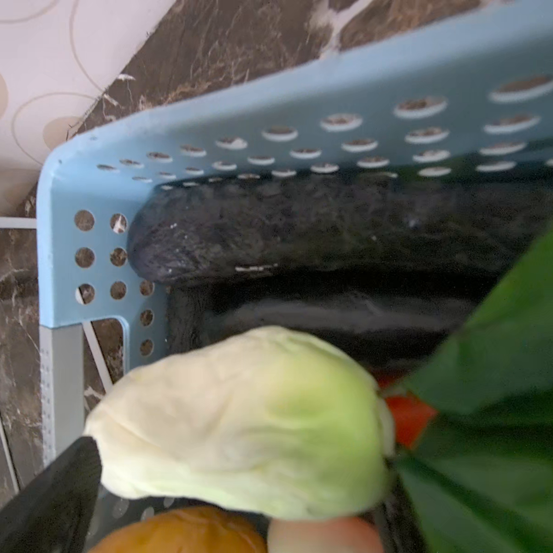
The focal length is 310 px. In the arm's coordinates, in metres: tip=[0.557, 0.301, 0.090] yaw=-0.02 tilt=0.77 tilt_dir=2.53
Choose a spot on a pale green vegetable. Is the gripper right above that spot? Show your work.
Pale green vegetable: at (242, 426)
Spot straight below the gripper: (231, 451)
Error right in the image ≈ 0.014 m
Error up in the image ≈ 0.017 m
Image right, in the arm's axes = (cos(yaw), sin(yaw)) = (cos(-0.02), sin(-0.02)) = (1.000, -0.020)
Image up, in the arm's axes = (-sin(yaw), cos(yaw)) = (0.020, 1.000)
Move = error right × image right + error up × image up = 0.014 × (1.000, -0.020) + 0.017 × (0.020, 1.000) = (0.014, 0.017) m
Target = tip + move = (0.557, 0.301) + (0.014, 0.017) = (0.571, 0.318) m
Distance to move = √(0.014² + 0.017²) = 0.022 m
Lined up (within 0.02 m)? 0.022 ≥ 0.02, so no
